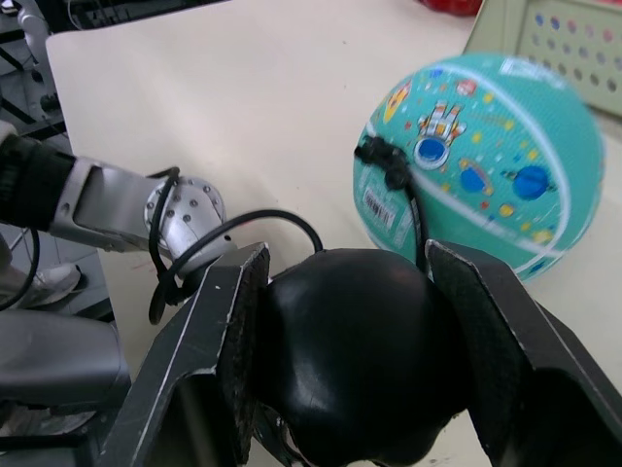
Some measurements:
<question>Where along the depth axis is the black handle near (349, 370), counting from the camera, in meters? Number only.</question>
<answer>0.069</answer>
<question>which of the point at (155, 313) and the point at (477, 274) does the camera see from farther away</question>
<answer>point at (155, 313)</answer>
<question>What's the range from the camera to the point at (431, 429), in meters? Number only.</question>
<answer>0.070</answer>
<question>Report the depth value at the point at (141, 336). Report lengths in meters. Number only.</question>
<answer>0.303</answer>
